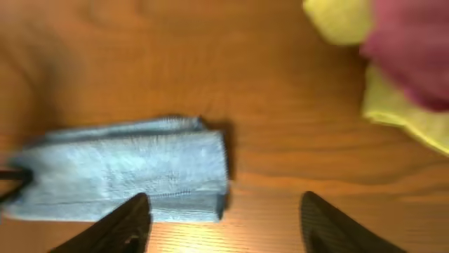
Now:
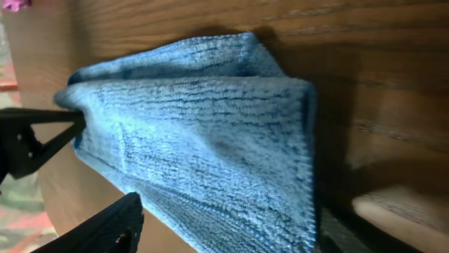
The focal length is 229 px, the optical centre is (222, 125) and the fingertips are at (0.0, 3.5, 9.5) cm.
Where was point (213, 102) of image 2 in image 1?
[190, 140]
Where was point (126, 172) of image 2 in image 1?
[108, 198]
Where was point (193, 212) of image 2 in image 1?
[169, 200]
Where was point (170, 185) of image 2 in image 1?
[152, 193]
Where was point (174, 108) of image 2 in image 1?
[168, 146]
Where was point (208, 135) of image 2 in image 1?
[182, 156]
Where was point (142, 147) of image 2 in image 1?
[125, 178]
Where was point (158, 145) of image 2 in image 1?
[142, 173]
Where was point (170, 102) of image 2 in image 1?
[166, 144]
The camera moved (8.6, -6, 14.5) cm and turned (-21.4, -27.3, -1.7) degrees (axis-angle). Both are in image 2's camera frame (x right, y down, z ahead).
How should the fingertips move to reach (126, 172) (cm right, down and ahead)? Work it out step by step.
Same point in image 1: (108, 198)
Lens distortion: small
With the camera's turn undone = (108, 198) rotated by (21.4, 27.3, 1.7) degrees = (228, 104)
Parallax in x = 228 - 126 = 102 px
Pixels from centre = 228 - 222 = 6 px
Depth = (focal length * move right - pixels from centre * move ahead) / parallax = (229 * 8.6 - 6 * 14.5) / 102 = (1969.4 - 87) / 102 = 1882.4 / 102 = 18.5 cm
Right of the camera = (x - centre x) * depth / focal length = (126 - 222) * 18.5 / 229 = -7.8 cm
Down from the camera = (y - centre y) * depth / focal length = (172 - 125) * 18.5 / 229 = 3.8 cm
From the fingertips = (right, down, depth) - fingertips = (-7.8, 3.8, 18.5) - (0.0, 3.5, 9.5) = (-7.8, 0.3, 9.0) cm
Would the fingertips close on that exact spot? no
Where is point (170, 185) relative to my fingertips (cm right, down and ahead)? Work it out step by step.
Same point in image 1: (152, 193)
Lens distortion: small
With the camera's turn undone = (152, 193) rotated by (21.4, 27.3, 1.7) degrees = (265, 103)
Parallax in x = 265 - 170 = 95 px
Pixels from centre = 265 - 222 = 43 px
Depth = (focal length * move right - pixels from centre * move ahead) / parallax = (229 * 8.6 - 43 * 14.5) / 95 = (1969.4 - 623.5) / 95 = 1345.9 / 95 = 14.2 cm
Right of the camera = (x - centre x) * depth / focal length = (170 - 222) * 14.2 / 229 = -3.2 cm
Down from the camera = (y - centre y) * depth / focal length = (185 - 125) * 14.2 / 229 = 3.7 cm
From the fingertips = (right, down, depth) - fingertips = (-3.2, 3.7, 14.2) - (0.0, 3.5, 9.5) = (-3.2, 0.2, 4.7) cm
Would the fingertips close on that exact spot? no
